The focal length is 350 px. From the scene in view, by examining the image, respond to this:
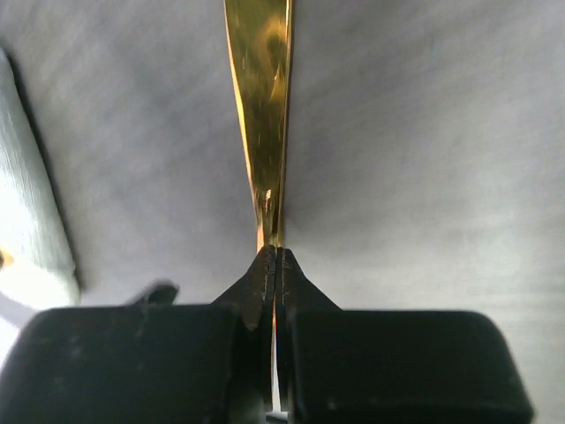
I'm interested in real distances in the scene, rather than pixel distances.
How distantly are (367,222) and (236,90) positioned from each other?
67mm

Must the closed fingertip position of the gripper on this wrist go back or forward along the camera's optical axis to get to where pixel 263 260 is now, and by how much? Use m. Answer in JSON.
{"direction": "back", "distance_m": 0.029}

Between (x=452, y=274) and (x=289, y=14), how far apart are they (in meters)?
0.107

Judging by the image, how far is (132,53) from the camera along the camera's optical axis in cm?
12.0

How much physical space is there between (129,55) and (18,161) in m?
0.095

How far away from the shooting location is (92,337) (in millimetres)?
33

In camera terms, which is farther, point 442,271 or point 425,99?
point 442,271

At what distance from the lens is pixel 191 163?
147 millimetres

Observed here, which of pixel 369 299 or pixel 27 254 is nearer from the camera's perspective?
pixel 369 299

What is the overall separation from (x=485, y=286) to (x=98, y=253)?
9.68 inches

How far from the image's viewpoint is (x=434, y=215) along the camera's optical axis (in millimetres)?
117

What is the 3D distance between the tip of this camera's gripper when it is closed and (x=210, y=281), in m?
0.082

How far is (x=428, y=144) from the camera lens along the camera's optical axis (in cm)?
10.1

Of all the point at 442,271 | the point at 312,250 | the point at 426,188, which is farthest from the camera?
the point at 312,250

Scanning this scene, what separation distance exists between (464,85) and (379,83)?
2.1 centimetres

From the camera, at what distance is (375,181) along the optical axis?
0.384ft

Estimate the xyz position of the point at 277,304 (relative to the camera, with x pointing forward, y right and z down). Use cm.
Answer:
(8.4, -0.2, 2.3)

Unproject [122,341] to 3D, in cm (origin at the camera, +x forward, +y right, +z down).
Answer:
(3.2, -1.5, 1.2)

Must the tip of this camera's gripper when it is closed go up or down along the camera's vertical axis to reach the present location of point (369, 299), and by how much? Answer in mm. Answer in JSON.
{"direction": "down", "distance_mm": 23}

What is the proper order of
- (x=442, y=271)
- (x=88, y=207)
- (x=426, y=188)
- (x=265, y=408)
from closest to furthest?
(x=265, y=408) → (x=426, y=188) → (x=442, y=271) → (x=88, y=207)

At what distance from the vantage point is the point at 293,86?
105 millimetres

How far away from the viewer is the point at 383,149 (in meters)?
0.108

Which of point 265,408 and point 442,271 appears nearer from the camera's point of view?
point 265,408

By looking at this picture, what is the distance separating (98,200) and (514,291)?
0.209 m

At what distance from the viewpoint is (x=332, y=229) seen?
141 mm

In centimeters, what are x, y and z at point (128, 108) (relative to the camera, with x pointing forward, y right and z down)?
(13.9, -6.3, -4.2)

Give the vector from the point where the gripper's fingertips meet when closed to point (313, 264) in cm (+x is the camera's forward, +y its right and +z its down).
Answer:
(1.2, 1.7, 0.7)
